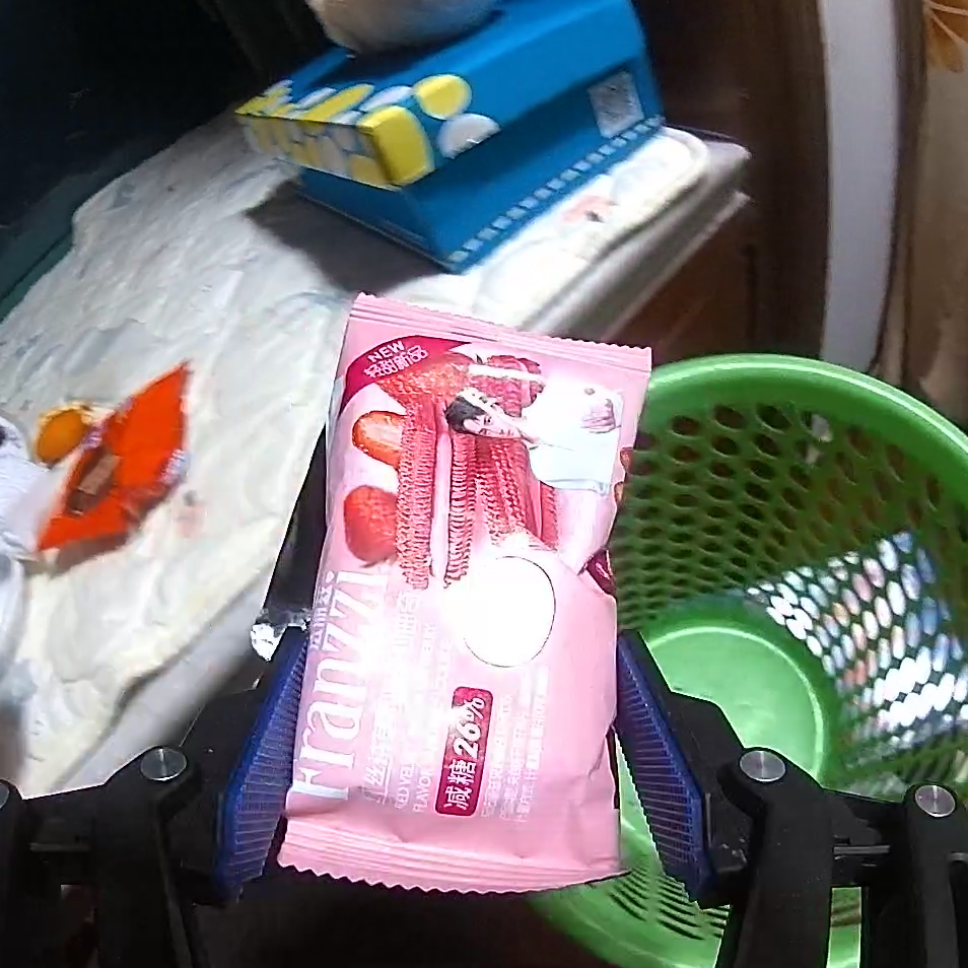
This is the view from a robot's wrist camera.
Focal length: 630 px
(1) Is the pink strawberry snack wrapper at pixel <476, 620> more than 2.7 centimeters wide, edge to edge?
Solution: yes
